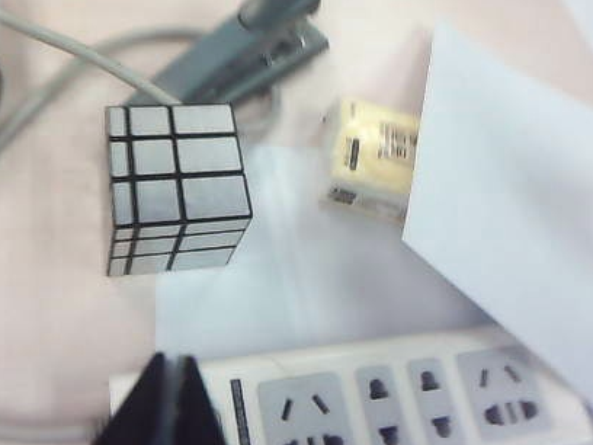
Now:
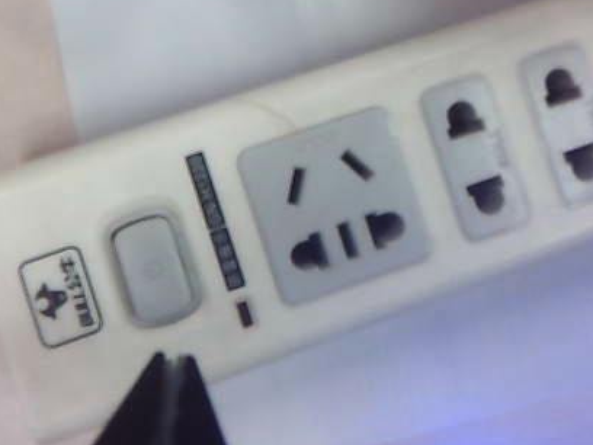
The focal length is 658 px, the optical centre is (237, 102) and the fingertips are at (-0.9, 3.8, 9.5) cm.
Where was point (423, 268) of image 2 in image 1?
out of view
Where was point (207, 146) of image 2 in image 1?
[242, 377]
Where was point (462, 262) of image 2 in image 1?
out of view
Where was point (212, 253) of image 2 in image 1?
[237, 441]
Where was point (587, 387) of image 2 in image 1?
out of view
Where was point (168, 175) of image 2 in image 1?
[220, 389]
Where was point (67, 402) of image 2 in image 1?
out of view
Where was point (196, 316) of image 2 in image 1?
out of view
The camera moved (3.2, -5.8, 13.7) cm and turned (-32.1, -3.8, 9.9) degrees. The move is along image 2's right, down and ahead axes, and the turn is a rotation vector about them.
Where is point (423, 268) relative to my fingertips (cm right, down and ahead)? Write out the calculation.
Match in image 1: out of view, so can't triangulate
Depth by eye ~ 14.0 cm
Right of the camera = (x - centre x) * depth / focal length = (423 - 237) * 14.0 / 658 = 4.0 cm
Down from the camera = (y - centre y) * depth / focal length = (268 - 102) * 14.0 / 658 = 3.5 cm
From the fingertips = (right, down, depth) - fingertips = (4.0, 3.5, 14.0) - (-0.9, 3.8, 9.5) = (4.9, -0.3, 4.5) cm
Would closing now pinch that exact spot? no
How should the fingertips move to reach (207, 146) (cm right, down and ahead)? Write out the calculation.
Match in image 1: (242, 377)
Lens distortion: small
With the camera's turn undone = (242, 377) rotated by (32.1, 3.8, -9.9) degrees = (298, -14)
Disparity in y = -14 - 146 = -160 px
Pixels from centre = -14 - 102 = -116 px
Depth = (focal length * move down - pixels from centre * move ahead) / disparity = (658 * (-5.8) - (-116) * 13.7) / (-160) = (-3816.4 - (-1589.2)) / (-160) = -2227.2 / (-160) = 13.9 cm
Right of the camera = (x - centre x) * depth / focal length = (207 - 237) * 13.9 / 658 = -0.6 cm
Down from the camera = (y - centre y) * depth / focal length = (146 - 102) * 13.9 / 658 = 0.9 cm
From the fingertips = (right, down, depth) - fingertips = (-0.6, 0.9, 13.9) - (-0.9, 3.8, 9.5) = (0.3, -2.9, 4.4) cm
Would closing now pinch that exact spot? no
